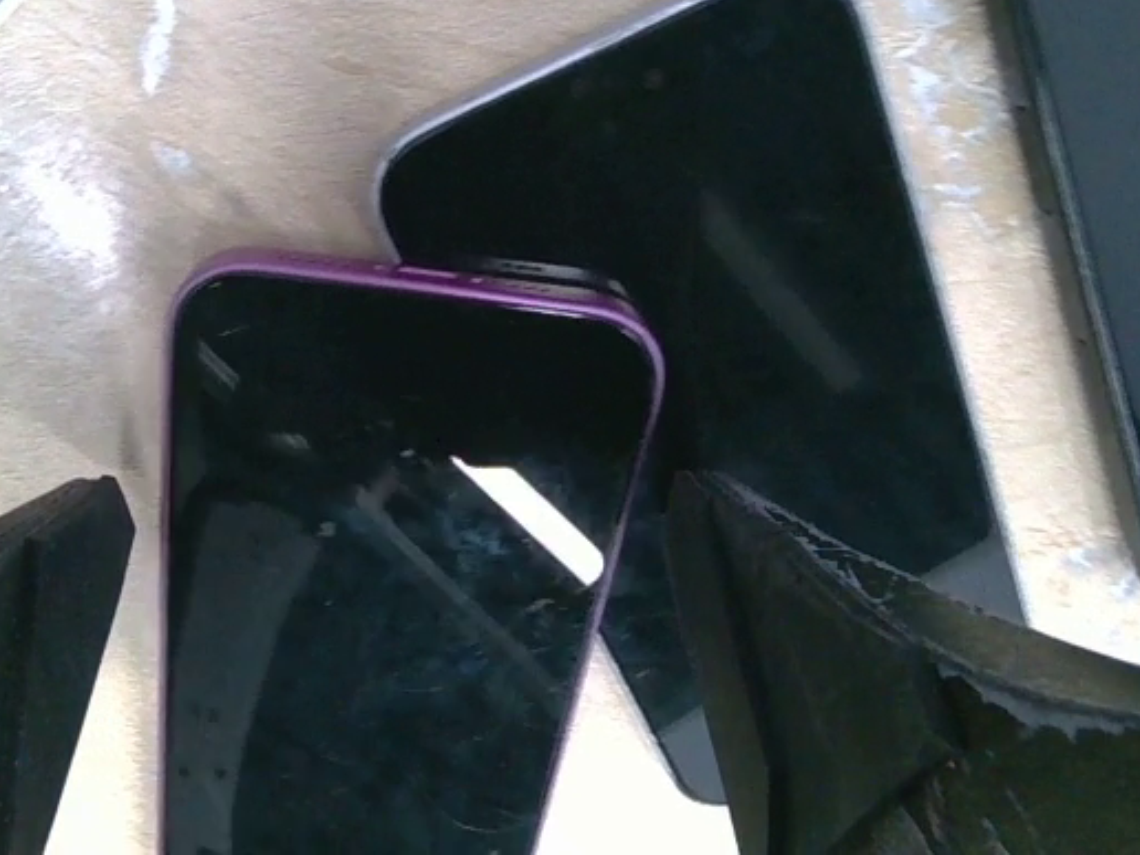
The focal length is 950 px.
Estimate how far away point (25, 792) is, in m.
0.112
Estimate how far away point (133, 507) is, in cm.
16.0
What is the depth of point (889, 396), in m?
0.147
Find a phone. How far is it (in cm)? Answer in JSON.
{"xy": [412, 407], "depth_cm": 13.8}
